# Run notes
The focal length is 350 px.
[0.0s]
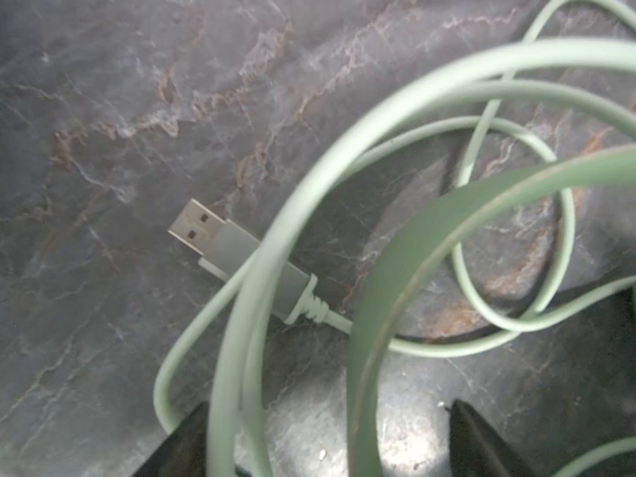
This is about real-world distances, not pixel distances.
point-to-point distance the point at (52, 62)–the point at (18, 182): 3.7 centimetres
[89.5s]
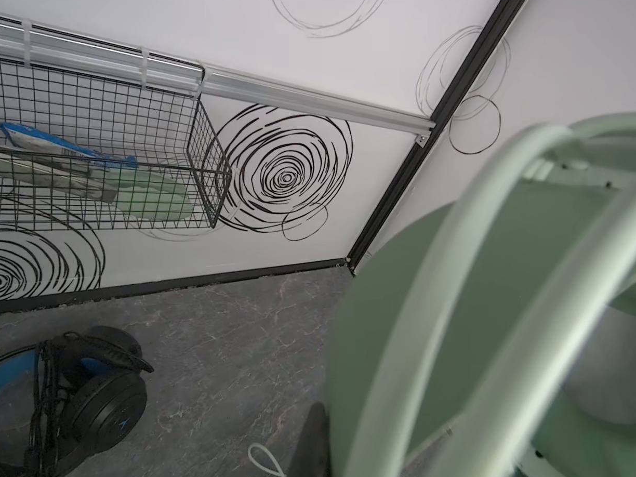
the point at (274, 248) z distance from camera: 85.5 centimetres
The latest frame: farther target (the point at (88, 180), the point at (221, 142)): the point at (221, 142)
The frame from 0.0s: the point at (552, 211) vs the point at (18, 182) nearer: the point at (18, 182)
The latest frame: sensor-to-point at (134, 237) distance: 65.6 centimetres
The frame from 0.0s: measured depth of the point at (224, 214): 12.0 centimetres
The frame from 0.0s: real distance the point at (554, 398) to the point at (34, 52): 22.0 centimetres
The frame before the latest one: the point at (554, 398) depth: 13.9 centimetres
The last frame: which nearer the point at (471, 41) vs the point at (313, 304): the point at (471, 41)
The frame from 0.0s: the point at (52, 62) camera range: 11.2 centimetres
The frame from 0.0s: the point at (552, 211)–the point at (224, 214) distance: 13.1 centimetres
